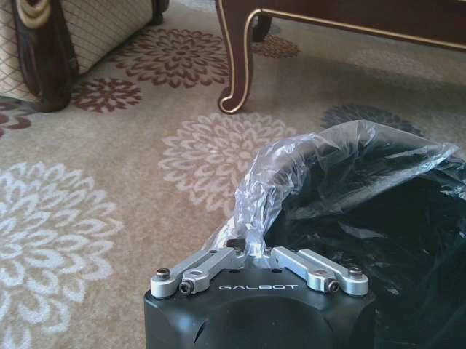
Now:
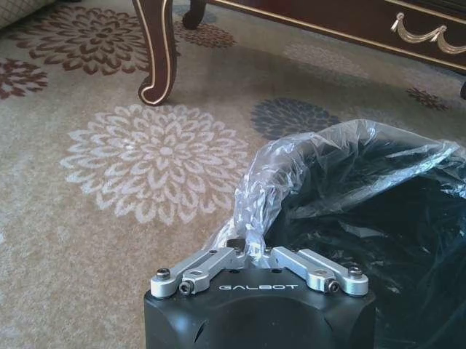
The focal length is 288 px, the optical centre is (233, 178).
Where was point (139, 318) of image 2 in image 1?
hidden
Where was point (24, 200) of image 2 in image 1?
[134, 194]
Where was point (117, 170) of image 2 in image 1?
[204, 171]
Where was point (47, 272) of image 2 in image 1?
[157, 254]
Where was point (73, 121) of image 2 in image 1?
[165, 128]
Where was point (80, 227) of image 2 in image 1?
[179, 219]
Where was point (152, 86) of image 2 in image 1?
[231, 96]
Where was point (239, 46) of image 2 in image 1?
[304, 55]
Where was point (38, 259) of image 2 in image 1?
[149, 244]
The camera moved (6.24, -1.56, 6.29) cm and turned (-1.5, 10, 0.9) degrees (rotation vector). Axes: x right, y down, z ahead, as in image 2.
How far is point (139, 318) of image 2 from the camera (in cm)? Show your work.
Same point in image 1: hidden, so can't triangulate
Depth: about 44.6 cm
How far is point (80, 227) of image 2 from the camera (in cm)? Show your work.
Same point in image 1: (179, 219)
Lens distortion: small
Corrected for the turn = (179, 219) rotated by (1.5, -10, -0.9) degrees = (126, 214)
Disparity in x = 126 - 80 = 46 px
Pixels from centre = 126 - 233 = -107 px
Depth = (focal length * move right - pixels from centre * move ahead) / disparity = (288 * 6.24 - (-107) * 6.29) / 46 = (1797.12 - (-673.03)) / 46 = 2470.15 / 46 = 53.7 cm
